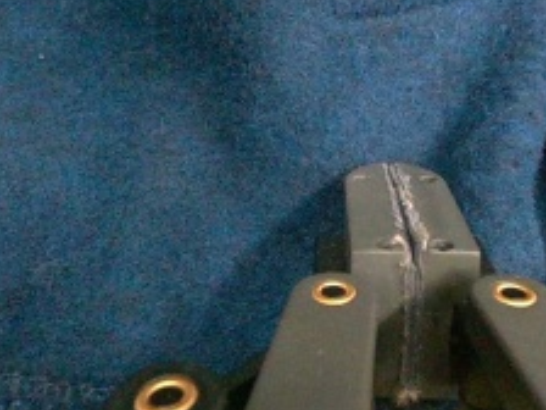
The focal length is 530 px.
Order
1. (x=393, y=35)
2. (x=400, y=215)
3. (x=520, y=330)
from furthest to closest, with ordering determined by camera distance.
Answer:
(x=393, y=35)
(x=400, y=215)
(x=520, y=330)

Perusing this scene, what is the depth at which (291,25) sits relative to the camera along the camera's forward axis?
100 millimetres

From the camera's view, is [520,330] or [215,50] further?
[215,50]

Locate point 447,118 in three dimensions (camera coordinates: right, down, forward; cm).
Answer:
(3.6, -1.8, 10.6)

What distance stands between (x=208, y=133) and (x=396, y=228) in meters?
0.040

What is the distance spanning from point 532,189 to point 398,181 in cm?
3.1

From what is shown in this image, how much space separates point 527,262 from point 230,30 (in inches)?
2.81

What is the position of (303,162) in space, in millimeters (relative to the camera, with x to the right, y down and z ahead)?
(6, -8, 99)

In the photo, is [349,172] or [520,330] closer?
[520,330]

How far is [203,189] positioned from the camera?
101 mm

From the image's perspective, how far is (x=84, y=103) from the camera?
0.101 meters

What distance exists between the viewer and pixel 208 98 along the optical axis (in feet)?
0.329

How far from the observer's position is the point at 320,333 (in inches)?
2.52

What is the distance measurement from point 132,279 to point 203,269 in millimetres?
13

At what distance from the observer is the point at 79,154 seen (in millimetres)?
100

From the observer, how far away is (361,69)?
0.339 feet

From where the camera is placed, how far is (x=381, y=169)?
0.098 meters

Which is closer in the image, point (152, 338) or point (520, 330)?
point (520, 330)

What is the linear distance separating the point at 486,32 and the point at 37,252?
0.329 ft

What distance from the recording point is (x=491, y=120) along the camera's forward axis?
10.3 cm

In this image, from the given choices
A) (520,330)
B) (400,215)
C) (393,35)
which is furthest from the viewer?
(393,35)

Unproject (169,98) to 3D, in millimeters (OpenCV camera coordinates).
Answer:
(-19, -20, 101)
